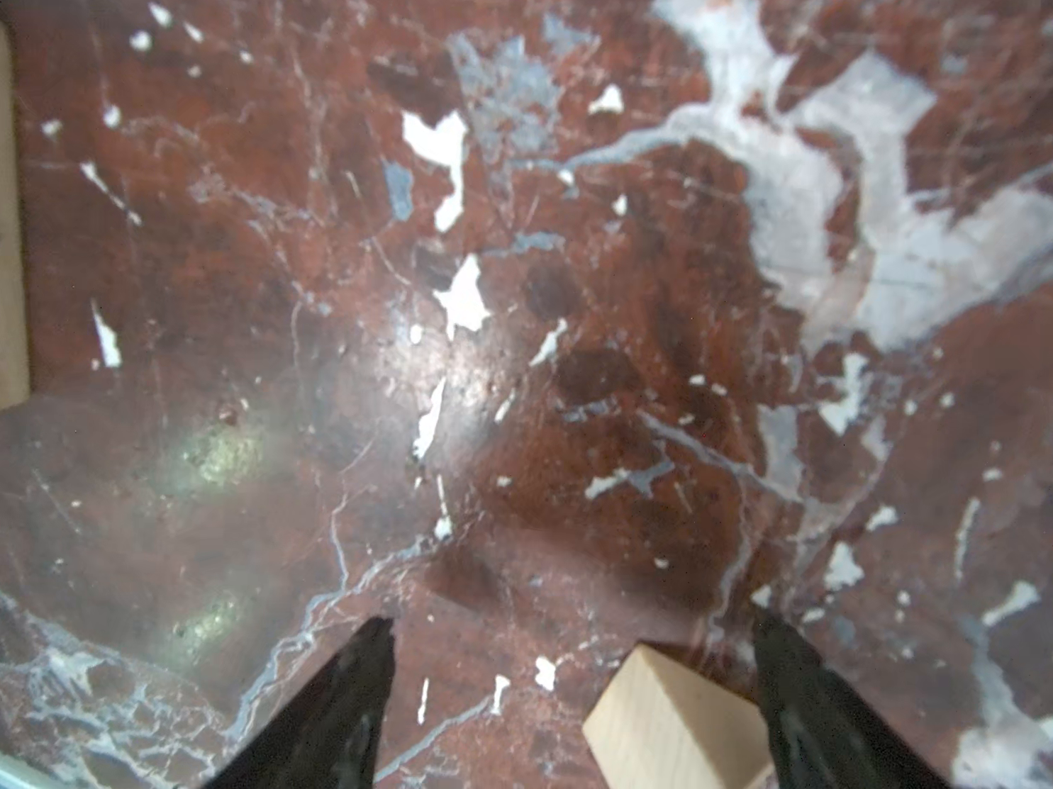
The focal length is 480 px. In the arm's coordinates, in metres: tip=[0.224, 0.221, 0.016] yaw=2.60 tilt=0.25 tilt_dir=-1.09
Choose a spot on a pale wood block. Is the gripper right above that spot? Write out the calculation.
Pale wood block: at (673, 734)
Spot straight below the gripper: (572, 604)
Error right in the image ≈ 0.022 m
Error up in the image ≈ -0.015 m
Image right, in the arm's axes = (cos(yaw), sin(yaw)) = (cos(2.60), sin(2.60)) = (-0.857, 0.516)
Image up, in the arm's axes = (-sin(yaw), cos(yaw)) = (-0.516, -0.857)
Move = error right · image right + error up · image up = 0.022 · (-0.857, 0.516) + (-0.015) · (-0.516, -0.857) = (-0.011, 0.024) m
Target = tip + move = (0.224, 0.221) + (-0.011, 0.024) = (0.213, 0.245) m
Length of the move = √((-0.011)² + 0.024²) = 0.026 m
Lined up (within 0.02 m)? 0.026 ≥ 0.02, so no
